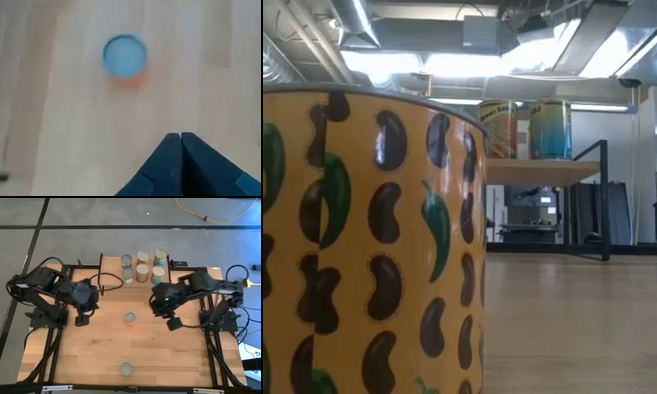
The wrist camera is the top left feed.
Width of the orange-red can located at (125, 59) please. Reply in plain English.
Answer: To fit around the orange-red can located at (125, 59), the fingers should spread 0.062 m.
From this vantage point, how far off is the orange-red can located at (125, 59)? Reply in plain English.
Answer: From the viewpoint of this photo, the orange-red can located at (125, 59) is 0.440 m away.
